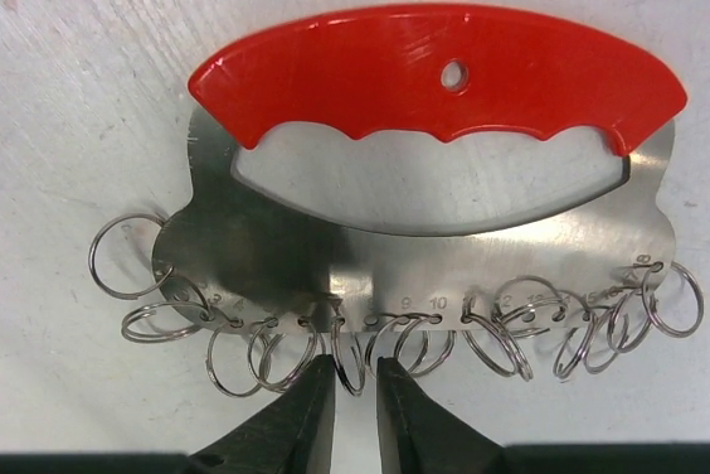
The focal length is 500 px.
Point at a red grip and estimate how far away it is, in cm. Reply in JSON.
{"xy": [359, 72], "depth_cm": 11.1}
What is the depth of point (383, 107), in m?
0.115
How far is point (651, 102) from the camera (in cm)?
12.0
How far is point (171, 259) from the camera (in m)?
0.135
